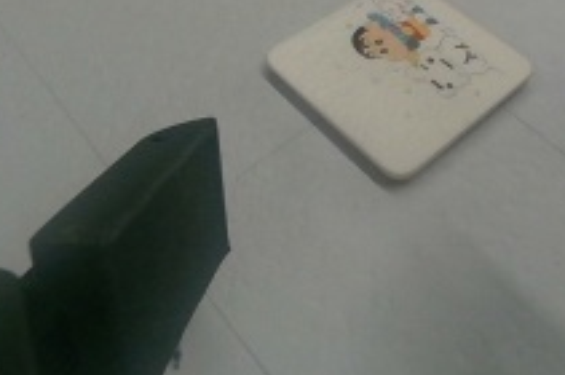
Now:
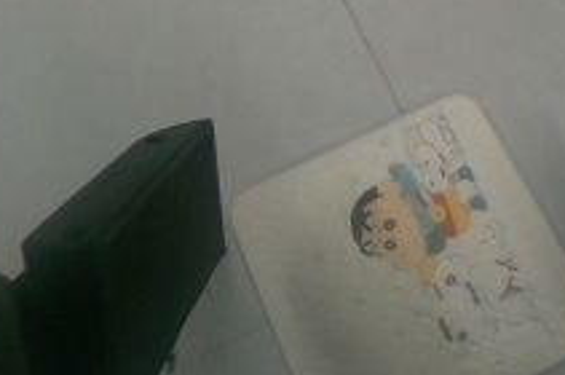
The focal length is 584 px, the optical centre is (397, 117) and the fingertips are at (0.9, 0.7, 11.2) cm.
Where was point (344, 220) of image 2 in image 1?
[347, 45]
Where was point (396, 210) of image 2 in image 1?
[381, 34]
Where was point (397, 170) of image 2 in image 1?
[373, 16]
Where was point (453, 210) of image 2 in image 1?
[417, 27]
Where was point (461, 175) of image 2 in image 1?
[415, 11]
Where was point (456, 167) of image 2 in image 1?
[410, 8]
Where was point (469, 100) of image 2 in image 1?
out of view
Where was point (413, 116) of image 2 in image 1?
out of view
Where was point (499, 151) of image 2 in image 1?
out of view
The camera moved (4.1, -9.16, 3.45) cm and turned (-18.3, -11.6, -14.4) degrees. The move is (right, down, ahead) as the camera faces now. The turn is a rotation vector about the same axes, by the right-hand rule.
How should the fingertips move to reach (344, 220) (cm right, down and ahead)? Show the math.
Same point in image 1: (347, 45)
Lens distortion: small
Without the rotation = (347, 45) rotated by (18.3, 11.6, 14.4) degrees = (513, -155)
Shift in y = -155 - 220 = -375 px
Pixels from centre = -155 - 117 = -272 px
Depth = (focal length × move down - pixels from centre × move ahead) / shift = (584 × (-9.16) - (-272) × 3.45) / (-375) = (-5349.44 - (-938.4)) / (-375) = -4411.04 / (-375) = 11.8 cm
Right of the camera = (x - centre x) × depth / focal length = (344 - 397) × 11.8 / 584 = -1.1 cm
Down from the camera = (y - centre y) × depth / focal length = (220 - 117) × 11.8 / 584 = 2.1 cm
From the fingertips = (right, down, depth) - fingertips = (-1.1, 2.1, 11.8) - (0.9, 0.7, 11.2) = (-2.0, 1.4, 0.6) cm
Would closing now pinch that exact spot? maybe
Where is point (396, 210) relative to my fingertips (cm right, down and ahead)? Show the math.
Same point in image 1: (381, 34)
Lens distortion: small
Without the rotation = (381, 34) rotated by (18.3, 11.6, 14.4) degrees = (554, -161)
Shift in y = -161 - 210 = -371 px
Pixels from centre = -161 - 117 = -278 px
Depth = (focal length × move down - pixels from centre × move ahead) / shift = (584 × (-9.16) - (-278) × 3.45) / (-371) = (-5349.44 - (-959.1)) / (-371) = -4390.34 / (-371) = 11.8 cm
Right of the camera = (x - centre x) × depth / focal length = (396 - 397) × 11.8 / 584 = 0.0 cm
Down from the camera = (y - centre y) × depth / focal length = (210 - 117) × 11.8 / 584 = 1.9 cm
From the fingertips = (right, down, depth) - fingertips = (0.0, 1.9, 11.8) - (0.9, 0.7, 11.2) = (-0.9, 1.2, 0.6) cm
Would closing now pinch that exact spot? maybe
